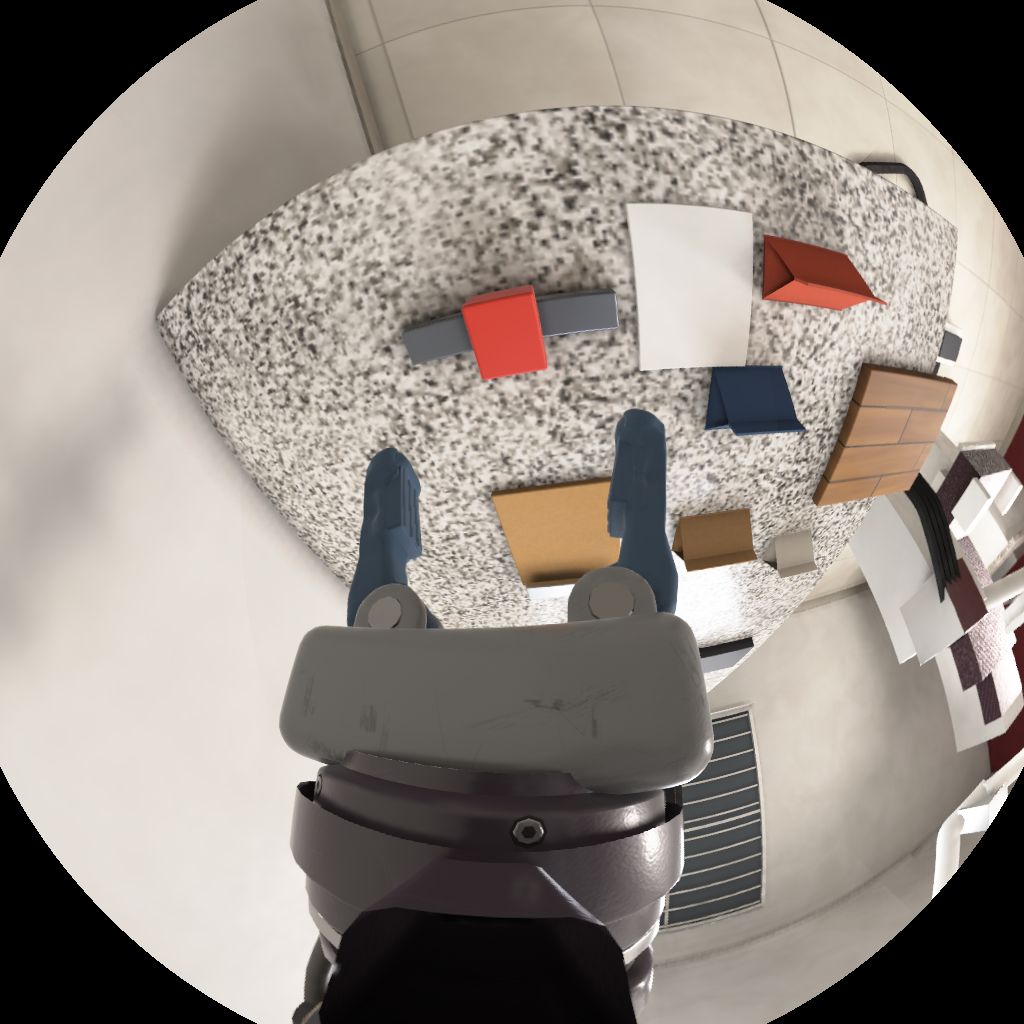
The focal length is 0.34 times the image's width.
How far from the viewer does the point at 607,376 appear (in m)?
0.230

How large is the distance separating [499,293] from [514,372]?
4.8cm

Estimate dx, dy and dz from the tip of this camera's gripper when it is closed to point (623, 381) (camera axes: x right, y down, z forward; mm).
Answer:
(82, -74, 111)

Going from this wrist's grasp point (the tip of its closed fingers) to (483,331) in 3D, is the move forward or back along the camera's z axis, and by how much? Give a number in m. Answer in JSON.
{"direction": "forward", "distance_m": 0.051}

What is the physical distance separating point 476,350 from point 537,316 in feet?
0.130

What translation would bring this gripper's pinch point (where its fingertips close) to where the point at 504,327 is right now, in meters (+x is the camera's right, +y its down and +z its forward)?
(-0.004, -0.079, 0.049)

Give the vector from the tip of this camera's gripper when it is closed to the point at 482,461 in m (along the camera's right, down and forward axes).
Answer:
(-0.025, -0.021, 0.173)

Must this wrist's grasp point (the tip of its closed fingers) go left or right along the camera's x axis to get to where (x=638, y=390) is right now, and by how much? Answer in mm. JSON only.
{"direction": "right", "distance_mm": 95}

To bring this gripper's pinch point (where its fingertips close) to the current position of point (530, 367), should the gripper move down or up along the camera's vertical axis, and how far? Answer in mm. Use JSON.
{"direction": "up", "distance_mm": 61}

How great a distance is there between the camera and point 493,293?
17.2 centimetres

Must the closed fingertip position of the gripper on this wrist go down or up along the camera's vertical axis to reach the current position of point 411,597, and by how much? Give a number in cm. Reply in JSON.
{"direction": "down", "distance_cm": 4.2}

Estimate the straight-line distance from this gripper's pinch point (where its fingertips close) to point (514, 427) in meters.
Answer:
0.153

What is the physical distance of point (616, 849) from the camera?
23 mm

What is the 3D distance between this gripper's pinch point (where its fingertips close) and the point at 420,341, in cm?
13.5

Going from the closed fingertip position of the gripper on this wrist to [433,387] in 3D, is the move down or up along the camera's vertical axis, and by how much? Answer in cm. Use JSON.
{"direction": "up", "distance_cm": 7.1}

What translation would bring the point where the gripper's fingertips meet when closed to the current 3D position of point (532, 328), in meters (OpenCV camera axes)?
(0.012, -0.078, 0.049)

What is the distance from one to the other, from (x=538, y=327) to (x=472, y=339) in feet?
0.122

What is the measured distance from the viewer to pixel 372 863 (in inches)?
0.80

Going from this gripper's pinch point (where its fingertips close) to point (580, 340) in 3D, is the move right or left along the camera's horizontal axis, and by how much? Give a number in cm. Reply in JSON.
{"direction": "right", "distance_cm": 4.7}

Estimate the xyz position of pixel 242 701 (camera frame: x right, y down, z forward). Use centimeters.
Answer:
(-28.3, 19.9, 24.4)
